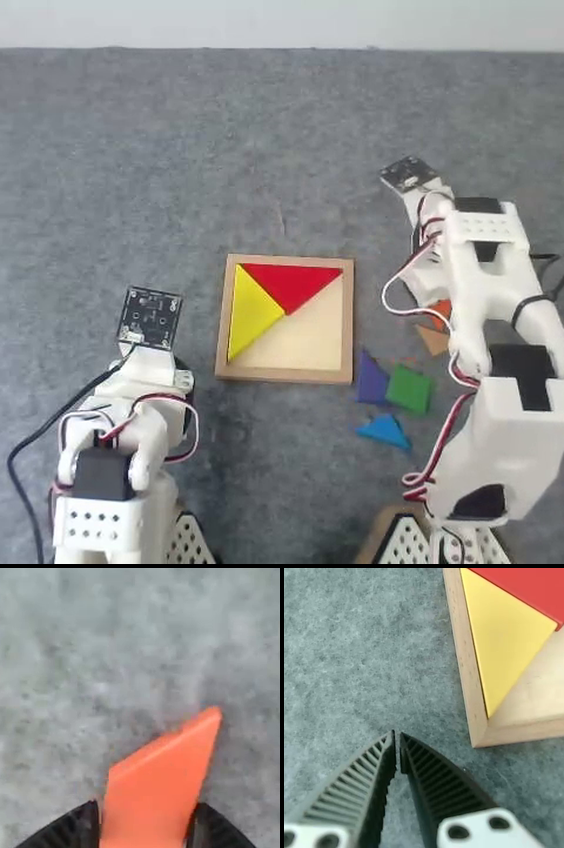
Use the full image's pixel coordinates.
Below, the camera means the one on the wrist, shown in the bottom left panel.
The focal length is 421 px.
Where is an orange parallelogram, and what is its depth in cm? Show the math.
Location: (163, 771)
Edges: (104, 795), (190, 819)
Apparent size = sqrt((190 - 104)^2 + (819 - 795)^2) = 89 px
Physical size: about 2.5 cm
Distance = focal length * physical size / apparent size = 421 * 2.5 / 89 = 11.8 cm
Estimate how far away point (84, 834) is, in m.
0.109
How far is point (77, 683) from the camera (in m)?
0.108
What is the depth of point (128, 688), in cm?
10.9
